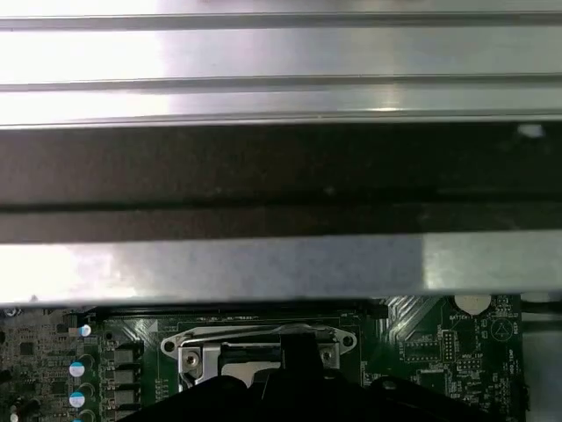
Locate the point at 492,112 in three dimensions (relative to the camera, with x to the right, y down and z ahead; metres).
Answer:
(0.135, -0.065, 0.219)

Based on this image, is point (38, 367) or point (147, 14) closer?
point (38, 367)

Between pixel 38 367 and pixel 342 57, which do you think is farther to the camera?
pixel 342 57

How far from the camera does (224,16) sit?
0.211 meters

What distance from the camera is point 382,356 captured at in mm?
185

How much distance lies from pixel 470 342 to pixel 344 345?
6.9cm

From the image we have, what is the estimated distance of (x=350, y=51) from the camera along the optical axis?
21.5cm

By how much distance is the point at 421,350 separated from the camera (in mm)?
186

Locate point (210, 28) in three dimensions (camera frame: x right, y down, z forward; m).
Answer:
(-0.042, -0.114, 0.212)

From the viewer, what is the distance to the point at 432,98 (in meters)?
0.218

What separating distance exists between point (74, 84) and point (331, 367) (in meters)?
0.222

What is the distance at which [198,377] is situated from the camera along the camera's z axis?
17.7 cm

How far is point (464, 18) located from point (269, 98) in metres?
0.133

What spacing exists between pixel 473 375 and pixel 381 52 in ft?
0.638

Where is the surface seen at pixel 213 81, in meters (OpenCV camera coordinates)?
(-0.040, -0.082, 0.213)

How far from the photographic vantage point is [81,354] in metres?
0.180

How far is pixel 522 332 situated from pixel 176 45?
0.848 ft

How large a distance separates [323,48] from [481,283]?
0.536 feet

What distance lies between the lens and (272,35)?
213 millimetres

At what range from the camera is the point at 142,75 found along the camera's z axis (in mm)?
212

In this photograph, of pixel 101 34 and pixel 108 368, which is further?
pixel 101 34
